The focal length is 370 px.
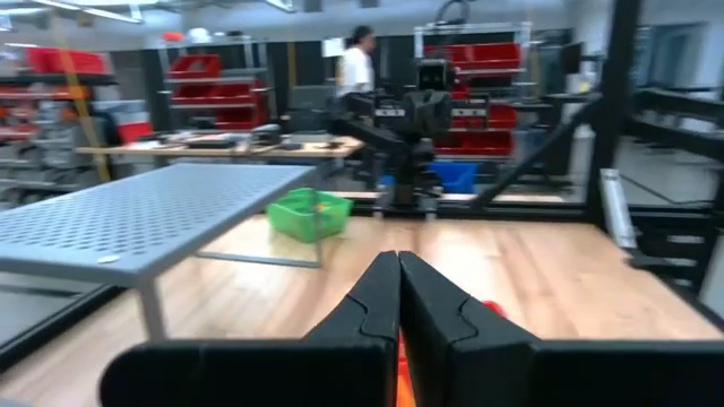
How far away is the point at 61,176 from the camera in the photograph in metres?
2.57

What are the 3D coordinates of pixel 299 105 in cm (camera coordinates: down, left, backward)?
(-76.6, 49.8, -277.5)

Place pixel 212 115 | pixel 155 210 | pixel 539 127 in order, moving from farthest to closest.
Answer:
pixel 212 115 > pixel 539 127 > pixel 155 210

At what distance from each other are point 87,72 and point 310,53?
2.35 m

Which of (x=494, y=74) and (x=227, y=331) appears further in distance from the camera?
(x=494, y=74)

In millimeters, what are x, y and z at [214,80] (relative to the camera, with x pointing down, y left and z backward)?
(-1440, 1721, -4165)

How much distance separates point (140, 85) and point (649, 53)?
6075 mm

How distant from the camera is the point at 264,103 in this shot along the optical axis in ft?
14.30

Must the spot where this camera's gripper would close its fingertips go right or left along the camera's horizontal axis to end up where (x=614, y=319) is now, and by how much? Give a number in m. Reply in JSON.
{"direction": "right", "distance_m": 0.276}

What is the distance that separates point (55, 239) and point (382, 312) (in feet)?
1.05

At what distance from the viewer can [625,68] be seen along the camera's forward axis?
2.002 feet

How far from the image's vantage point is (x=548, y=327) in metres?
0.40

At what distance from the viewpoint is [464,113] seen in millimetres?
642

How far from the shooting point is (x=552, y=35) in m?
3.97

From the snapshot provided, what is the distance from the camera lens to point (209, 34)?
13.944 feet

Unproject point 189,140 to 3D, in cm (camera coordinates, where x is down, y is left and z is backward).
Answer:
(-43.8, 116.4, -241.8)

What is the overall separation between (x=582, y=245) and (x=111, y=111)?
2.79m

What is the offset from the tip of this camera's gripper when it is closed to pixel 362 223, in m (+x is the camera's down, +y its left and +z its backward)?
(0.014, 0.015, -0.629)

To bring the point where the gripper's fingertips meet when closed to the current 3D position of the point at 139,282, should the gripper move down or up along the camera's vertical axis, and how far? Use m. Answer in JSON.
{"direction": "down", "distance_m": 0.028}

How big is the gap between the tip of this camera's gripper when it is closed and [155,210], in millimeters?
311

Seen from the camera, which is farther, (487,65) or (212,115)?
(212,115)

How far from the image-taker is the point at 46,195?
2.68 meters

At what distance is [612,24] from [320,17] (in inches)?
166.04

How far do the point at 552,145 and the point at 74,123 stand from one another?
9.471ft

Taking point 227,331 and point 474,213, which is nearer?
point 227,331

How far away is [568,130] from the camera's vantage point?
26.18 inches

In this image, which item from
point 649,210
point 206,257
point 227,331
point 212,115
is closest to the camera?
point 227,331
